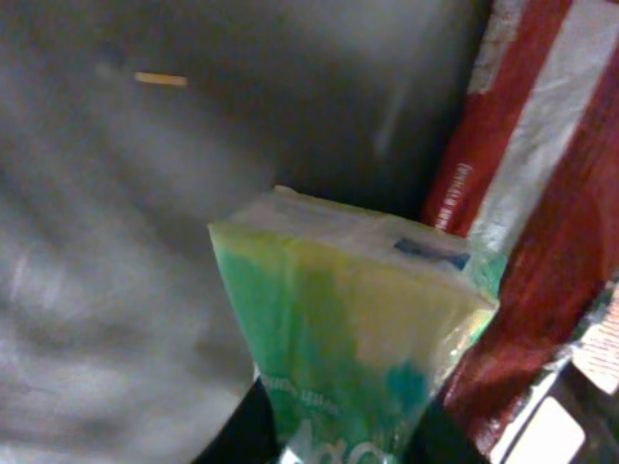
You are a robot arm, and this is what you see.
[INFO] point (75,26) z-depth: 8.4cm
[INFO] 3D distance between point (83,101) and point (199,96): 2.3cm
[INFO] Euclidean point (477,83)–point (185,191): 6.8cm
